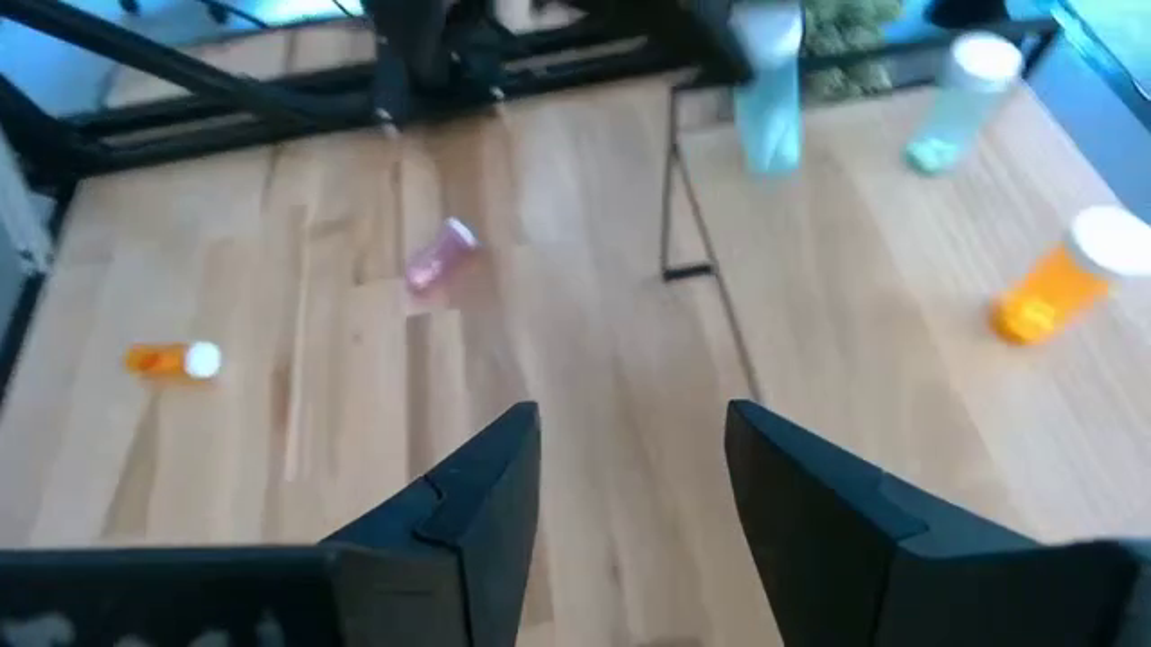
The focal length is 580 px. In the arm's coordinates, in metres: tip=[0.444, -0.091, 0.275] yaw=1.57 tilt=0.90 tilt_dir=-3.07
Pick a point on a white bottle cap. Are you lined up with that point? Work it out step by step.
White bottle cap: at (1108, 236)
Going straight down, the gripper lands at: (646, 594)
Offset right in the image ≈ 0.165 m
Offset up in the image ≈ 0.089 m
Image right, in the arm's axes = (cos(yaw), sin(yaw)) = (cos(1.57), sin(1.57)) = (0.001, 1.000)
Image up, in the arm's axes = (-sin(yaw), cos(yaw)) = (-1.000, 0.001)
Move = offset right * image right + offset up * image up = 0.165 * (0.001, 1.000) + 0.089 * (-1.000, 0.001) = (-0.089, 0.165) m
New position = tip + move = (0.444, -0.091) + (-0.089, 0.165) = (0.355, 0.074) m
Length of the move = sqrt((-0.089)^2 + 0.165^2) = 0.187 m
Lined up (within 0.02 m)? 0.187 >= 0.02, so no
